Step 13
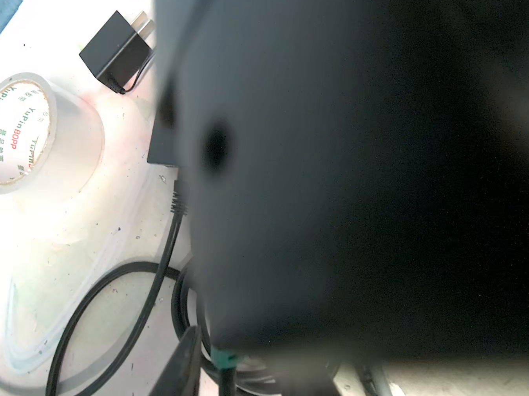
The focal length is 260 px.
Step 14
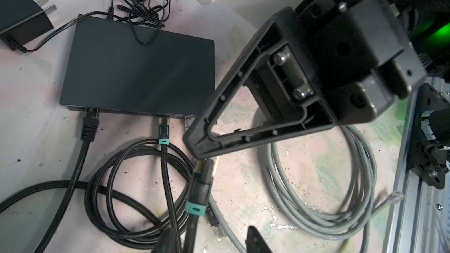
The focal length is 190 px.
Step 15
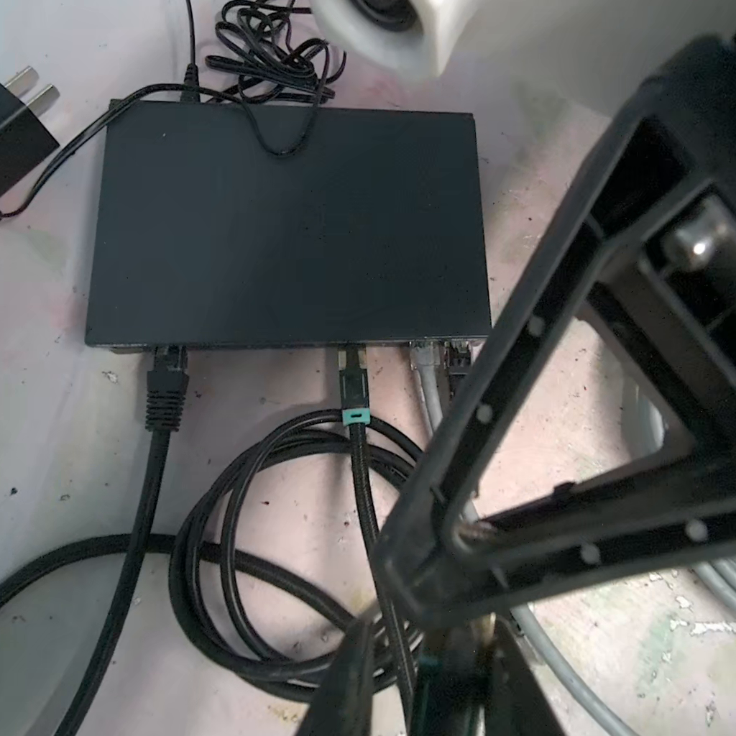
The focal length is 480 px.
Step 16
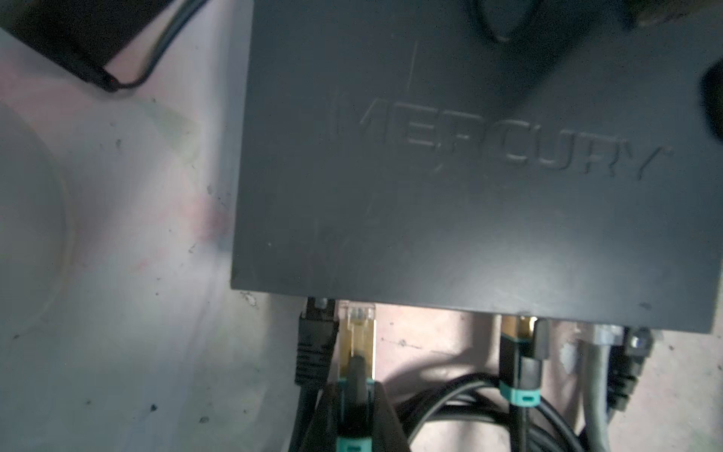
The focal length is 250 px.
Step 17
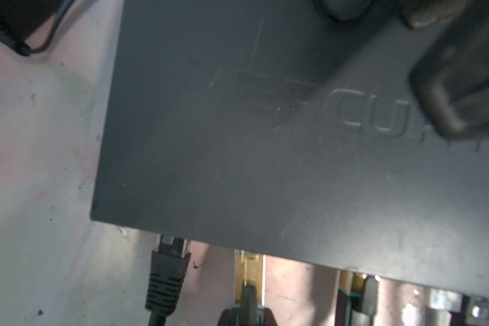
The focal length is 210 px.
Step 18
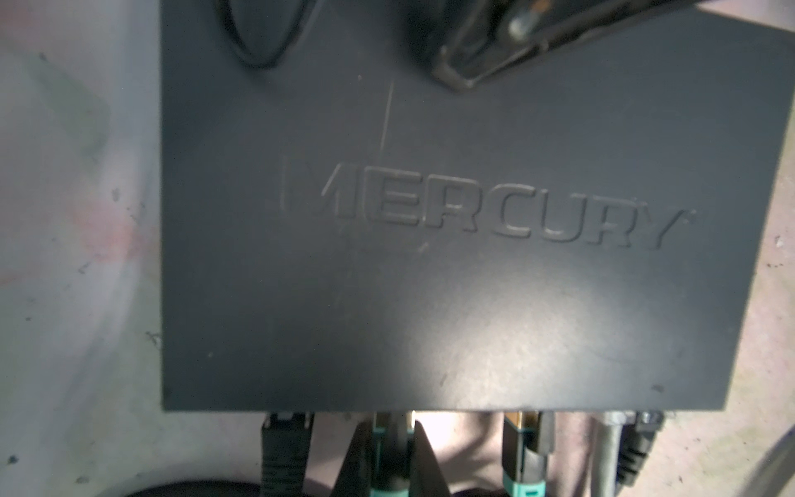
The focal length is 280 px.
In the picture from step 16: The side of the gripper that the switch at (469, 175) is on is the right.
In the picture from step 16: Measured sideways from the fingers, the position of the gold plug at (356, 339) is 0.2 cm to the right.
